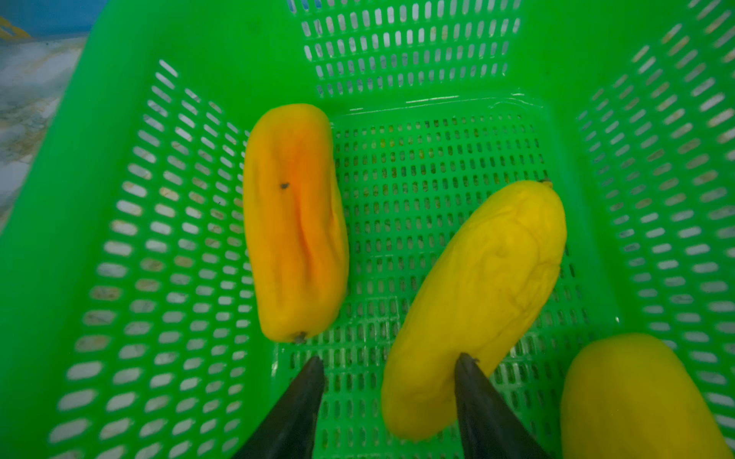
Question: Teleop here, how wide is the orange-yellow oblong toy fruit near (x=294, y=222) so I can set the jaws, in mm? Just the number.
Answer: 48

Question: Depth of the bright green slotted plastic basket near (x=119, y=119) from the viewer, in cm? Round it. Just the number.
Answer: 10

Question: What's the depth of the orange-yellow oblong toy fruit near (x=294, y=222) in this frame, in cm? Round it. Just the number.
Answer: 12

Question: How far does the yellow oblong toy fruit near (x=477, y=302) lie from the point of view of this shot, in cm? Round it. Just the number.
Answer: 10

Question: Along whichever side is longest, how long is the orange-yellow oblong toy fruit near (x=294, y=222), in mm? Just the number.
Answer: 119

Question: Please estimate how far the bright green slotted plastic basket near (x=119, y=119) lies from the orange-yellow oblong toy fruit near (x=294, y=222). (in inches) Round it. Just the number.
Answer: 3

